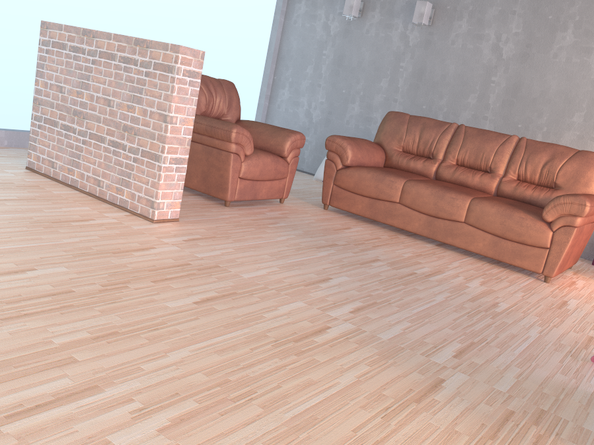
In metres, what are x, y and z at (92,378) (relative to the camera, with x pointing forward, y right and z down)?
(1.74, -0.60, 0.46)

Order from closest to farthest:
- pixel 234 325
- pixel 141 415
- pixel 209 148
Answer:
pixel 141 415
pixel 234 325
pixel 209 148

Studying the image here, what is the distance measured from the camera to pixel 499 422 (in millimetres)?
1963

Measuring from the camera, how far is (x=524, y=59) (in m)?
5.74

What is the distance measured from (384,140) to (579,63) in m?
1.97

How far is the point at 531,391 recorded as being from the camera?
226cm

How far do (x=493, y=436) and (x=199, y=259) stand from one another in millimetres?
1718

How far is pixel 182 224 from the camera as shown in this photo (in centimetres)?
367

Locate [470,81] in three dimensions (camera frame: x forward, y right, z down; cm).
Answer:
(607, 180, -147)

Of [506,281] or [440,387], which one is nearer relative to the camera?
[440,387]

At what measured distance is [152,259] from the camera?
2910mm

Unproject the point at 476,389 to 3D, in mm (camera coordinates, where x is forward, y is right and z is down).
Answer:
(2174, 673, 627)

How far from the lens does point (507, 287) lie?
3762mm

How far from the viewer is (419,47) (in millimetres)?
6364

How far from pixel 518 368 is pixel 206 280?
1.44m

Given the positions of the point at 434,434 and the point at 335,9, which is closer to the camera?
the point at 434,434

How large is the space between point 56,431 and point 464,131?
4465 millimetres

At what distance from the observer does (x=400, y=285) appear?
3.32 metres

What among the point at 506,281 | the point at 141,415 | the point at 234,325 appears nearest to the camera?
the point at 141,415

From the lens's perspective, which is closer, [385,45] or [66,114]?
[66,114]

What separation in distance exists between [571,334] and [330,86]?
4.69 m

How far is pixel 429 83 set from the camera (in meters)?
6.32

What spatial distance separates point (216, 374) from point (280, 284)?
3.41 ft
